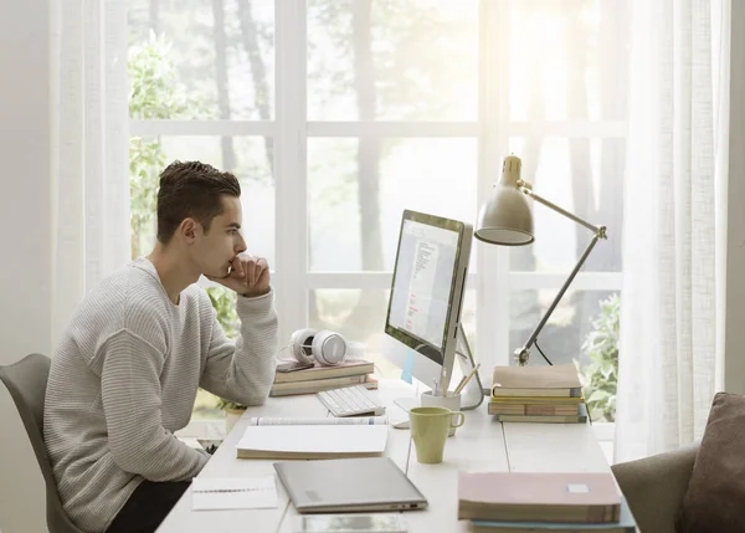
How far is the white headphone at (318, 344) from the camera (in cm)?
259.8
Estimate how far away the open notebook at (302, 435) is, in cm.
198.1
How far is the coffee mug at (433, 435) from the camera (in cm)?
186.7
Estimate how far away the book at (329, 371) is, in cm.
255.1
